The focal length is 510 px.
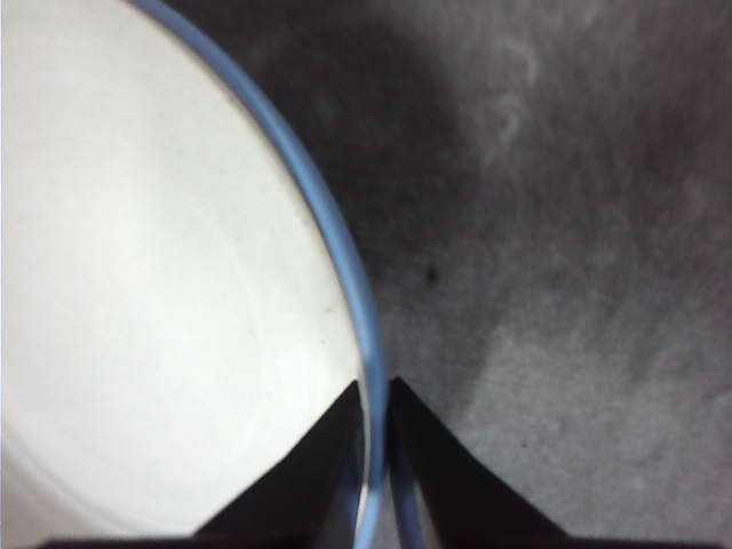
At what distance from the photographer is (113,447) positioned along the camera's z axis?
0.18 meters

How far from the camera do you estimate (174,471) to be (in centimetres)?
17.4

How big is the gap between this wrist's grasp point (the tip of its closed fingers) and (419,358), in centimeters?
3.4

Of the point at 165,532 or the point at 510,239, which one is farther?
the point at 165,532

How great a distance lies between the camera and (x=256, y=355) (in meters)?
0.15

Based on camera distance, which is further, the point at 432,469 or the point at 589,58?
the point at 589,58

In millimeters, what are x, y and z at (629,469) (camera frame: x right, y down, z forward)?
(70, 54, 143)

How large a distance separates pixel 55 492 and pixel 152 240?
113 millimetres

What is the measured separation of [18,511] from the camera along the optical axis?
0.19 m

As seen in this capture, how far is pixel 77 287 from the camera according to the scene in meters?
0.17

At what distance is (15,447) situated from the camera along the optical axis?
0.20 metres

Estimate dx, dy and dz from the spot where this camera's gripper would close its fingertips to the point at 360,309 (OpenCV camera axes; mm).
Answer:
(-5, -21, 3)

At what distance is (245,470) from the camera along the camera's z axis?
16.2 centimetres

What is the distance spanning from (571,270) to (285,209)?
0.07m

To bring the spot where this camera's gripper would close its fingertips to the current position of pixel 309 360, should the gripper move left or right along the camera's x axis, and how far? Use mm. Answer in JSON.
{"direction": "left", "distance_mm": 19}

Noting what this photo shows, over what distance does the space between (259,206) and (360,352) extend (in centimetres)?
4.7

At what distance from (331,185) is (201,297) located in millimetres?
51

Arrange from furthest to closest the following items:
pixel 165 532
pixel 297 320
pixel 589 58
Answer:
pixel 165 532, pixel 297 320, pixel 589 58

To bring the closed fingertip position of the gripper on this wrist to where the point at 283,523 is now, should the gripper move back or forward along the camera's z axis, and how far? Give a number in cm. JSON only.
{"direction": "back", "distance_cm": 5.4}

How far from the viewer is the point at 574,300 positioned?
135 millimetres

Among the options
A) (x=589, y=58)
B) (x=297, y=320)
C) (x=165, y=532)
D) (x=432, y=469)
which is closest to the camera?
(x=432, y=469)

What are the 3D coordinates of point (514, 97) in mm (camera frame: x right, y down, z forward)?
(34, -43, 126)

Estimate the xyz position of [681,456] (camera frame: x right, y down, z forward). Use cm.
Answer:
(8.1, 4.9, 13.7)

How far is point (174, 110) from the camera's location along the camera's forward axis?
0.13 meters

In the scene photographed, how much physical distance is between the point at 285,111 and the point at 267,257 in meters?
0.04

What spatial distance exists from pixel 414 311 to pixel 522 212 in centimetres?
4.2

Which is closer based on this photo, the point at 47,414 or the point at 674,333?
the point at 674,333
